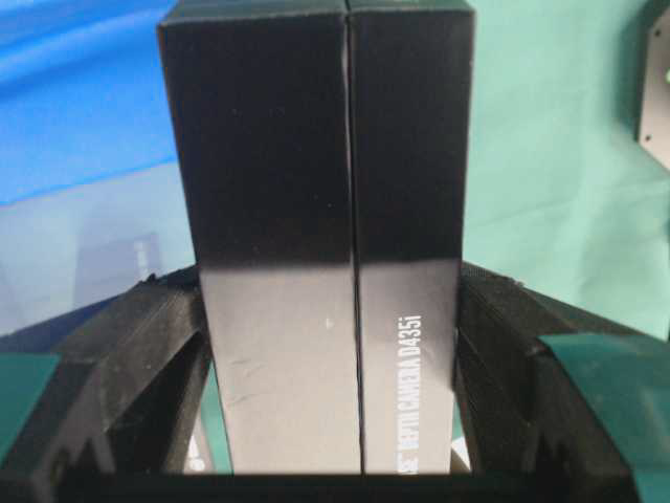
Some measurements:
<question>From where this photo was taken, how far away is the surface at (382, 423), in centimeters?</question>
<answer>~15 cm</answer>
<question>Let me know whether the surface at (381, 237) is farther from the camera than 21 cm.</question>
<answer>no</answer>
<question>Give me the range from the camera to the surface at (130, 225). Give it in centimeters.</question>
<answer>~45 cm</answer>
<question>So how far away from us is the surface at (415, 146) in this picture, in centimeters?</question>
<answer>~11 cm</answer>
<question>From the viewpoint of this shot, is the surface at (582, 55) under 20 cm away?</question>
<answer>no</answer>
